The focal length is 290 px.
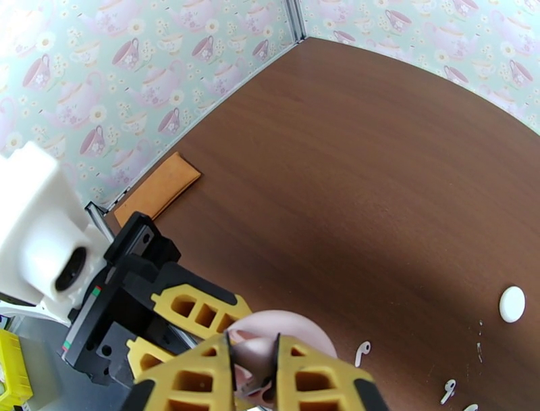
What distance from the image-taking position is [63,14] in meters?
0.30

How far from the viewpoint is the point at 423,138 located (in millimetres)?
418

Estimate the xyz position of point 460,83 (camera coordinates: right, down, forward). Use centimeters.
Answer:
(48.3, -29.6, 48.7)

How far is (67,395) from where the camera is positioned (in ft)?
1.03

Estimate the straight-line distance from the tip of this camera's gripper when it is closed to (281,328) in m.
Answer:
0.01

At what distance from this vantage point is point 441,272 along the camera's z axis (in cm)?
30.5

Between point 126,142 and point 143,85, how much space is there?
0.13 m

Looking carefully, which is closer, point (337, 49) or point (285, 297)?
point (285, 297)

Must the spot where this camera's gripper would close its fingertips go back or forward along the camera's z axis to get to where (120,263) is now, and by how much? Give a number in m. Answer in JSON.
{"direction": "forward", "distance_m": 0.041}

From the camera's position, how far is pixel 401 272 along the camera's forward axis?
0.32m

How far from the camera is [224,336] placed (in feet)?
0.28

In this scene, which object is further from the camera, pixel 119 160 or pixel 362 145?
pixel 119 160

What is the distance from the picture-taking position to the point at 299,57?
0.64 m

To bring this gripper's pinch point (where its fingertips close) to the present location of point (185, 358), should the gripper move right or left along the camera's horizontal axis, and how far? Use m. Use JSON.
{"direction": "left", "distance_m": 0.024}

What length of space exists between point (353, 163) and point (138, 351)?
0.41 meters

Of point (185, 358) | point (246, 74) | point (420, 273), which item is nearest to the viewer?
point (185, 358)

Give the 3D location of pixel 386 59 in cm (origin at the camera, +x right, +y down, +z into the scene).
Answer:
(31.0, -35.7, 56.2)

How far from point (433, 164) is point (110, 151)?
0.61 m

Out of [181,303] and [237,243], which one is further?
[237,243]

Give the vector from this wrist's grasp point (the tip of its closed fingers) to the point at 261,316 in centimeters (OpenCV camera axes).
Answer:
(-0.1, -0.8, 1.2)

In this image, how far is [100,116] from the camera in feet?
1.56

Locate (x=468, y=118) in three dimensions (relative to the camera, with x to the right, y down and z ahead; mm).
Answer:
(413, -175, 414)

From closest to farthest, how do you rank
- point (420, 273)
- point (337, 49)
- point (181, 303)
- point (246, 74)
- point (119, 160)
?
1. point (181, 303)
2. point (420, 273)
3. point (119, 160)
4. point (337, 49)
5. point (246, 74)

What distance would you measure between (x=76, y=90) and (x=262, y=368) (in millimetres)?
545

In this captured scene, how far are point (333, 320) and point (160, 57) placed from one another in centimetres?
57.3

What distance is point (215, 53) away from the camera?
59.9 centimetres

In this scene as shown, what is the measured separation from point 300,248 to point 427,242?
17.9 cm
